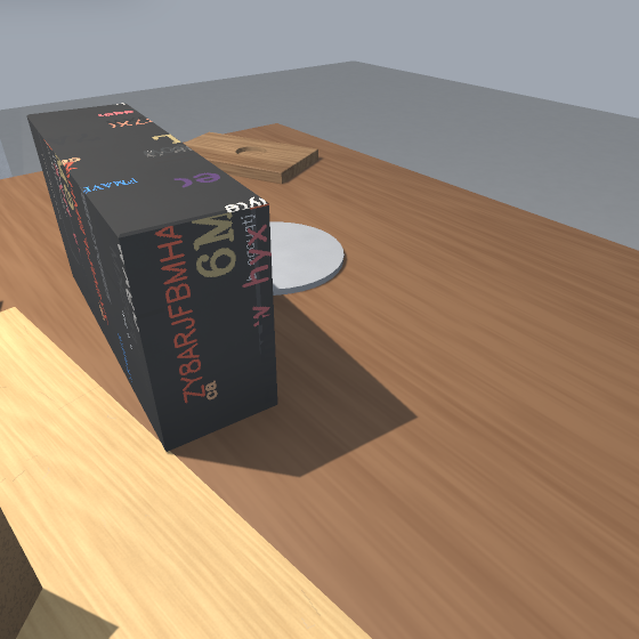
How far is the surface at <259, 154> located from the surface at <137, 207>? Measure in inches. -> 13.6 inches
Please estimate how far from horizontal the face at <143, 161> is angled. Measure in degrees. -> 0°
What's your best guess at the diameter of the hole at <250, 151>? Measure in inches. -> 1.1 inches
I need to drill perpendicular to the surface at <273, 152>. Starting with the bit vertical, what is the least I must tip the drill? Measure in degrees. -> 0°
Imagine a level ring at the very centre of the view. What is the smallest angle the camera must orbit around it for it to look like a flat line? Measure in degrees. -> 35°
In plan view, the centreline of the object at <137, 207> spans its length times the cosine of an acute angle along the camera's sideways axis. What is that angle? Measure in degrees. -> 57°
